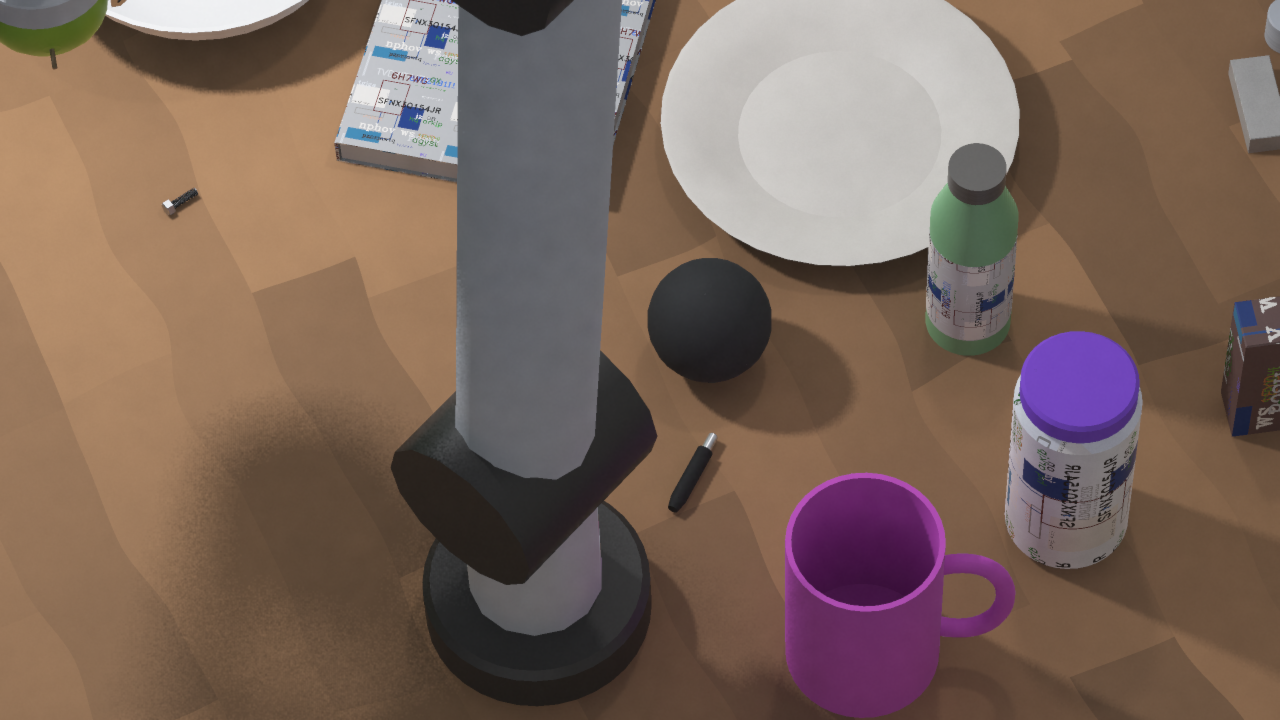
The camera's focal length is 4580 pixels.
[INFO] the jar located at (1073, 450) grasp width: 0.06 m
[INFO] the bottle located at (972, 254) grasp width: 0.04 m
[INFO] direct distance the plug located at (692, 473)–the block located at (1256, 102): 0.39 m
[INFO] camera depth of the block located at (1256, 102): 2.53 m
